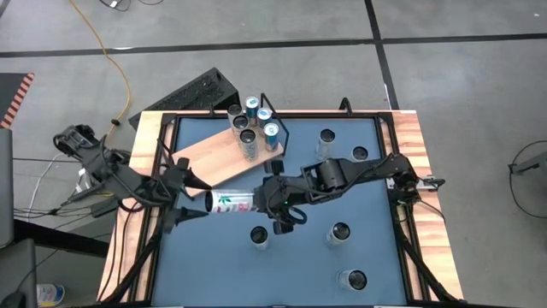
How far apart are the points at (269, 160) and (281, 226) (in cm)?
15.9
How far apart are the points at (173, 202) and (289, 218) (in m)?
0.273
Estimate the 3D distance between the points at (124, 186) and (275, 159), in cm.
33.4
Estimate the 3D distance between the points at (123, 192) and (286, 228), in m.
0.361
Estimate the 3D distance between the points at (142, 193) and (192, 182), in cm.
11.9
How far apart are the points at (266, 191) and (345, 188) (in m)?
0.173
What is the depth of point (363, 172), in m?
0.573
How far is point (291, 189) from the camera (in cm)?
52.7
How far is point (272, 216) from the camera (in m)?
0.670
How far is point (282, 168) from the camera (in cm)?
68.6
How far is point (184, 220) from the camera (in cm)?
64.1
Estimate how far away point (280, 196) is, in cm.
53.1
